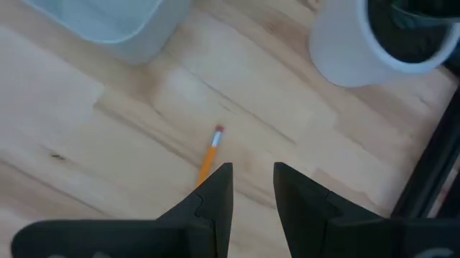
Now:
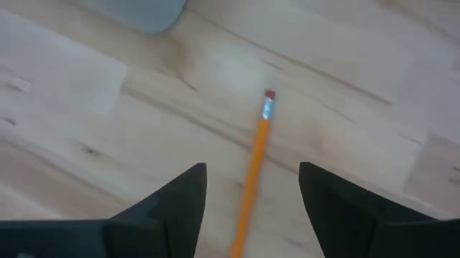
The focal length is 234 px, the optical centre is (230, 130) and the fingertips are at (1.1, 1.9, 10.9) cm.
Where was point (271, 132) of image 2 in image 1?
[217, 157]
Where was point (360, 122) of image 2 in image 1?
[276, 154]
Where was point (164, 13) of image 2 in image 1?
[144, 49]
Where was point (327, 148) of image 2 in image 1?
[253, 170]
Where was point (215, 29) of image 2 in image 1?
[183, 70]
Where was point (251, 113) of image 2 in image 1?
[203, 141]
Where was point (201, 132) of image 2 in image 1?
[162, 150]
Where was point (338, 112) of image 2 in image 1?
[264, 146]
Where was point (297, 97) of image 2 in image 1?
[238, 133]
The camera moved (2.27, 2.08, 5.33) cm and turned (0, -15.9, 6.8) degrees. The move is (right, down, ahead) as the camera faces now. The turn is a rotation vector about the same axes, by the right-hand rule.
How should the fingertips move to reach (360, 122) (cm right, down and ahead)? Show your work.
Match in image 1: (276, 154)
Lens distortion: small
Without the rotation = (276, 154) rotated by (0, 15.9, -6.8) degrees = (352, 146)
Parallax in y = 146 - 122 = 24 px
Pixels from centre = 146 - 130 = 16 px
Depth = (focal length * move down - pixels from centre * move ahead) / parallax = (234 * 2.08 - 16 * 5.33) / 24 = (486.72 - 85.28) / 24 = 401.44 / 24 = 16.7 cm
Right of the camera = (x - centre x) * depth / focal length = (360 - 230) * 16.7 / 234 = 9.3 cm
Down from the camera = (y - centre y) * depth / focal length = (122 - 130) * 16.7 / 234 = -0.6 cm
Offset = (right, down, depth) - fingertips = (9.3, -0.6, 16.7) - (1.1, 1.9, 10.9) = (8.2, -2.5, 5.8) cm
Is that point where the fingertips would close? no
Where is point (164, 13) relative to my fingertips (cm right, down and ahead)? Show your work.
Match in image 1: (144, 49)
Lens distortion: small
Without the rotation = (144, 49) rotated by (0, 15.9, -6.8) degrees = (204, 61)
Parallax in y = 61 - 13 = 48 px
Pixels from centre = 61 - 130 = -69 px
Depth = (focal length * move down - pixels from centre * move ahead) / parallax = (234 * 2.08 - (-69) * 5.33) / 48 = (486.72 - (-367.77)) / 48 = 854.49 / 48 = 17.8 cm
Right of the camera = (x - centre x) * depth / focal length = (164 - 230) * 17.8 / 234 = -5.0 cm
Down from the camera = (y - centre y) * depth / focal length = (13 - 130) * 17.8 / 234 = -8.9 cm
Offset = (right, down, depth) - fingertips = (-5.0, -8.9, 17.8) - (1.1, 1.9, 10.9) = (-6.1, -10.8, 6.9) cm
Is that point where the fingertips would close? no
